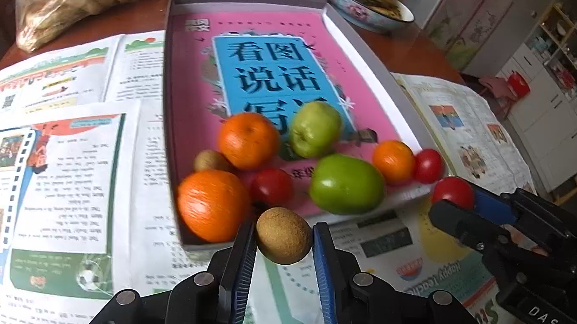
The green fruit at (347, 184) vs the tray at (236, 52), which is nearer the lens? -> the green fruit
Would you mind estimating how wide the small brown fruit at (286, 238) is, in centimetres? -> 2.7 centimetres
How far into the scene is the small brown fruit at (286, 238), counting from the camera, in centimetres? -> 11.1 centimetres
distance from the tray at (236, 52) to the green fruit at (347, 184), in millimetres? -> 193 millimetres
